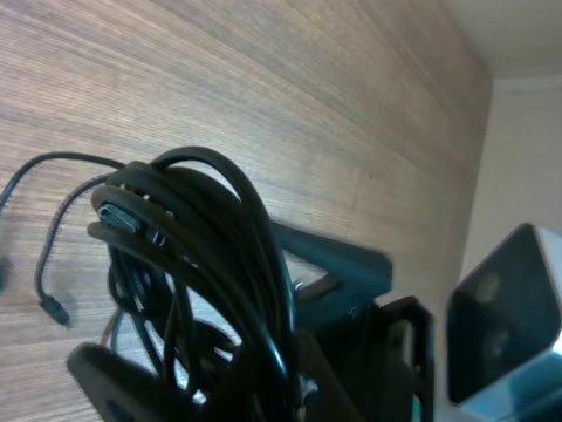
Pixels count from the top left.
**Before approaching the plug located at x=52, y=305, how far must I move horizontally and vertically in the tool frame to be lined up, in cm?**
left 14.5 and down 8.5

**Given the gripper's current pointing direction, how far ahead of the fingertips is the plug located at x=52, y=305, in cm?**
11.6

